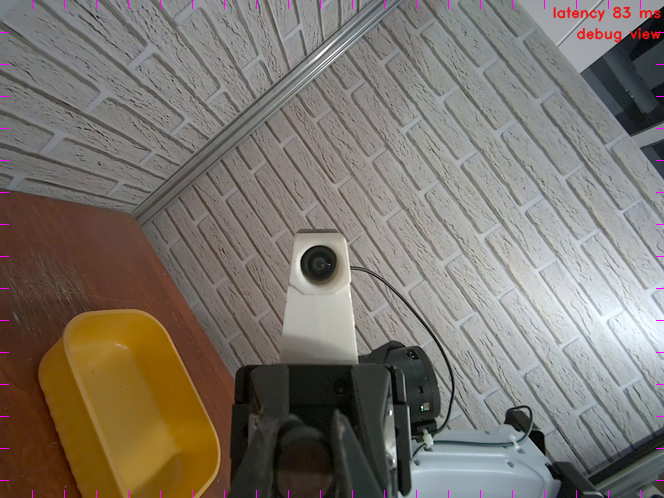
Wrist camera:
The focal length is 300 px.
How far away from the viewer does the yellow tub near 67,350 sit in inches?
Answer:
Looks like 11.8in.
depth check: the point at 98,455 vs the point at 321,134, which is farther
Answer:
The point at 321,134 is more distant.
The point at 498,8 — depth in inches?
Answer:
The camera is 27.1in from the point at 498,8.
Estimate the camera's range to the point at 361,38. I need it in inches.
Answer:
Maybe 27.9in.
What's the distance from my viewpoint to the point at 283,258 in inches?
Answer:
28.2in, roughly.
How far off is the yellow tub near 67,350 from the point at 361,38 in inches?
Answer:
Close to 30.2in.
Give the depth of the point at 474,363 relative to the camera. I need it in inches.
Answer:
Its depth is about 26.8in.
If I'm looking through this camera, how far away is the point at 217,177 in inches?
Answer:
28.6in, roughly.
